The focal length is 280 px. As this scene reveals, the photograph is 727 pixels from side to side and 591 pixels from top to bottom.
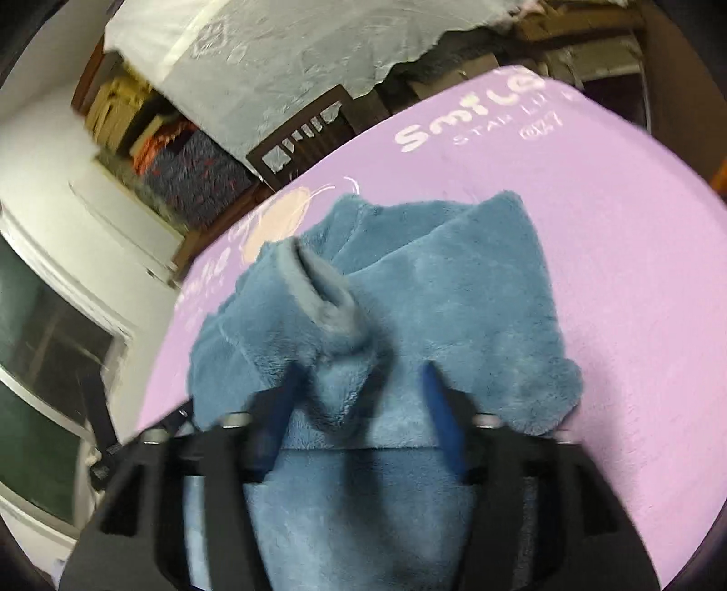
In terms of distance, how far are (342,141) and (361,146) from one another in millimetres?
538

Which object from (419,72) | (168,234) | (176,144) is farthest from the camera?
(168,234)

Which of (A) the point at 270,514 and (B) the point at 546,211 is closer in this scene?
(A) the point at 270,514

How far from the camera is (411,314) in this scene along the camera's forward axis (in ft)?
0.532

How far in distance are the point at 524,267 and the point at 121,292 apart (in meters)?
1.492

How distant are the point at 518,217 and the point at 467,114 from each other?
0.828 feet

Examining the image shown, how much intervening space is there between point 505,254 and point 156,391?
1.921 feet

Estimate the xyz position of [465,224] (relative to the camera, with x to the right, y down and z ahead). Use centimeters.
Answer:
(6.7, -4.6, 16.5)

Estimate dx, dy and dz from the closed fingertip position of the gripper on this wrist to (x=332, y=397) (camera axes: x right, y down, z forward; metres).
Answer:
(-0.015, 0.013, 0.002)

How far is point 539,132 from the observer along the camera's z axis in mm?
205

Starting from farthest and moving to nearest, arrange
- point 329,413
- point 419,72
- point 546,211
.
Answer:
point 419,72
point 546,211
point 329,413

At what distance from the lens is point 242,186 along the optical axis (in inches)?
47.13

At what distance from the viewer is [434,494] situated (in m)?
0.096

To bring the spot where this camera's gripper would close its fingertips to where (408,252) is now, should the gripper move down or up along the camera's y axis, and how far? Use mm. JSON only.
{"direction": "up", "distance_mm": 67}

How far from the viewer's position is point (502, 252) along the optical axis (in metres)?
0.151

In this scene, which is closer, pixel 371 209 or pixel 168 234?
pixel 371 209

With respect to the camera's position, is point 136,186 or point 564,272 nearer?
point 564,272

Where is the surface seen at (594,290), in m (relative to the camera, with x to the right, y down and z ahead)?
(0.132, -0.004, 0.116)

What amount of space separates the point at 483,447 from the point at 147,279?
1.540 m

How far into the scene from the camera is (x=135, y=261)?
1.070m

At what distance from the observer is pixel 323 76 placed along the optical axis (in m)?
0.698

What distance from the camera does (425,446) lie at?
0.371 feet

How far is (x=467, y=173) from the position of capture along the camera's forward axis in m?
0.237

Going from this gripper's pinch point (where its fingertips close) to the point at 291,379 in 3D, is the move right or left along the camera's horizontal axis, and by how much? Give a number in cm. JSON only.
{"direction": "left", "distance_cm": 2.9}

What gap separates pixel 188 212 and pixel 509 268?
1621 millimetres

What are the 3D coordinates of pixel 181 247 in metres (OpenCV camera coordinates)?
(-0.977, -0.271, 1.290)

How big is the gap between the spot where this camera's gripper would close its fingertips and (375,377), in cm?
2.2
